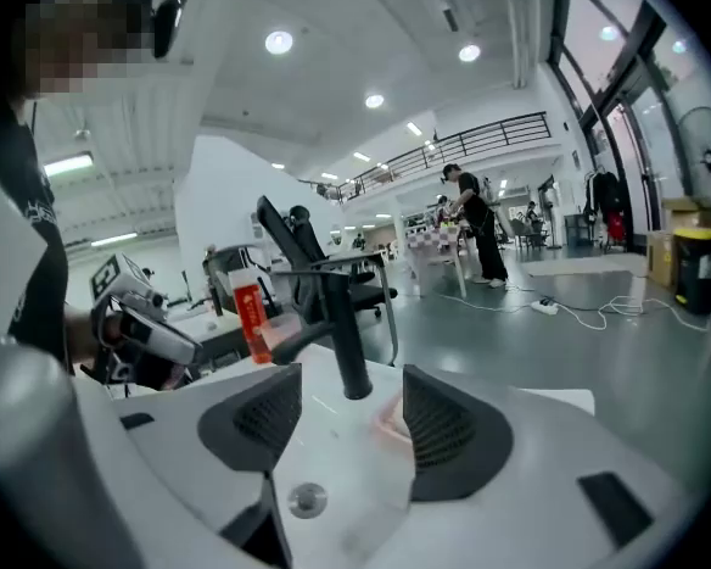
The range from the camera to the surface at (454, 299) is 1830 mm.
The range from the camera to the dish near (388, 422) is 187 mm.
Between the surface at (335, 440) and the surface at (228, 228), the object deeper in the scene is the surface at (228, 228).
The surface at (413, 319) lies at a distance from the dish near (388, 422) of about 1517 mm.
